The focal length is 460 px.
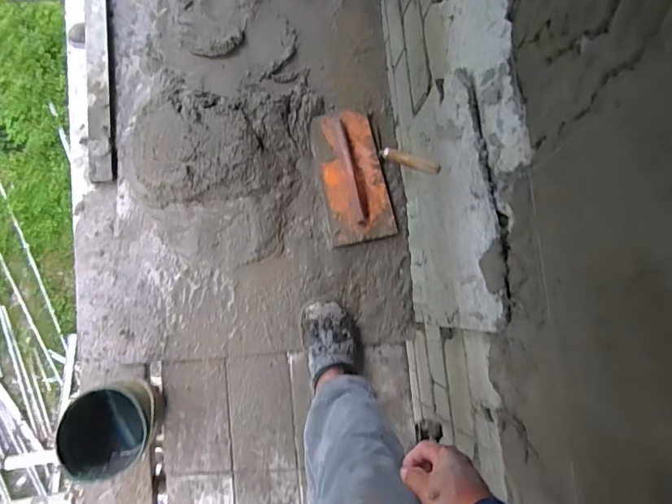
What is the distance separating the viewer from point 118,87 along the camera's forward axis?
1169mm

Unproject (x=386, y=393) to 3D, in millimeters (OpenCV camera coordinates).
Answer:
(126, 356, 1152)

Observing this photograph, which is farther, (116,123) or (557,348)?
(116,123)

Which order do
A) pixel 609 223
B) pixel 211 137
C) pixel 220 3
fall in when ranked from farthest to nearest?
pixel 220 3, pixel 211 137, pixel 609 223

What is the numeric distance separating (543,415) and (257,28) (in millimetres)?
1173

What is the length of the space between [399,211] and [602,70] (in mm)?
563

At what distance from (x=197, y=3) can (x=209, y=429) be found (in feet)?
3.62

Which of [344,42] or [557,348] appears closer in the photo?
[557,348]

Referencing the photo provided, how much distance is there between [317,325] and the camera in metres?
1.07

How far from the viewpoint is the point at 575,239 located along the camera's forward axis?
786mm

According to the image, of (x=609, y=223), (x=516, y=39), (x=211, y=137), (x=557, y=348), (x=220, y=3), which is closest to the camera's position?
(x=609, y=223)

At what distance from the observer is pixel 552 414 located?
923 mm

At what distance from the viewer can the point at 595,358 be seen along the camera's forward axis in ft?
2.53

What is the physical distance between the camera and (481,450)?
56.81 inches

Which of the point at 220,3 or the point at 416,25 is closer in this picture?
the point at 220,3

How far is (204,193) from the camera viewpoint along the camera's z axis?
1.10 meters

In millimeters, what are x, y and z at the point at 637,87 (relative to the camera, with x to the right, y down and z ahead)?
(422, -230, 639)

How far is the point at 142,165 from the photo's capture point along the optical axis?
109.7cm

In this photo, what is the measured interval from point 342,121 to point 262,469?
2.905 feet

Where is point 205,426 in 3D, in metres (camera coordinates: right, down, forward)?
(-0.315, 0.421, 1.104)

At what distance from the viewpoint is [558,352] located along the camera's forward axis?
2.886ft

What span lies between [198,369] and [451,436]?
1079 millimetres

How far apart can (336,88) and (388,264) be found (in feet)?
1.62
